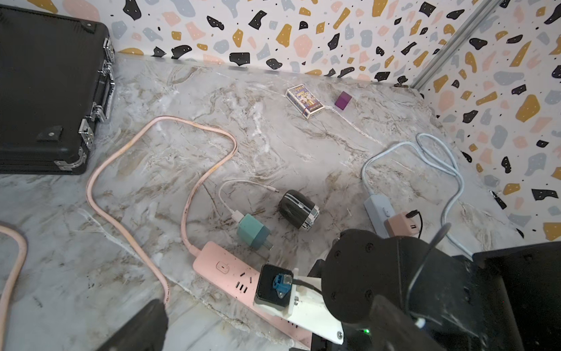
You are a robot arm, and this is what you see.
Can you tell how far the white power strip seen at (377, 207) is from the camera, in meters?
0.459 m from the camera.
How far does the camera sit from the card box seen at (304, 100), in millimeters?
The camera is 569 mm from the card box seen at (304, 100).
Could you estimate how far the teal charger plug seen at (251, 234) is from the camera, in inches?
The depth is 13.2 in.
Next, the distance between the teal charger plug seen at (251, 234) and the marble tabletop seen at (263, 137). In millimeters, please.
approx 222 mm
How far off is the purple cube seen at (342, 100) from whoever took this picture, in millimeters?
Looks like 619 mm.
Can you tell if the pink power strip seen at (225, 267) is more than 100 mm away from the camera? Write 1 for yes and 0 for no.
1
